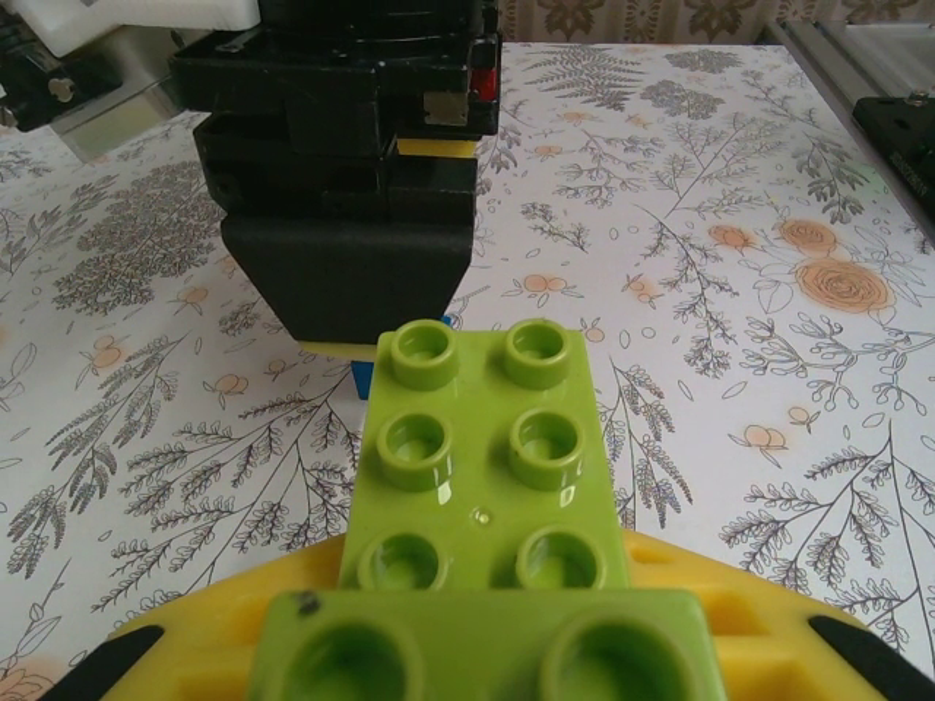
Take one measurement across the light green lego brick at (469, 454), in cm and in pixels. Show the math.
Physical size ≈ 3.1 cm
Edge pixels: (361, 454), (604, 454)
Apparent size = 604 − 361 = 243 px
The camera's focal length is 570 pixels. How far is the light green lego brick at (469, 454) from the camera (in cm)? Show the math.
Depth = focal length × physical size / apparent size = 570 × 3.1 / 243 = 7.3 cm
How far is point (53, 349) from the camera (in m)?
0.247
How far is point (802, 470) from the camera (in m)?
0.189
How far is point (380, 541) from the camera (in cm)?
6.2
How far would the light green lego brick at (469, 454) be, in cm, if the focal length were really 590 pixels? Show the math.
Depth = focal length × physical size / apparent size = 590 × 3.1 / 243 = 7.5 cm
